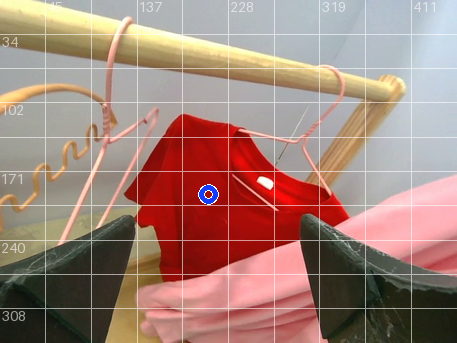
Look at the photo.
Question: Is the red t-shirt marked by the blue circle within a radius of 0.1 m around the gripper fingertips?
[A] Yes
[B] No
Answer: [B]

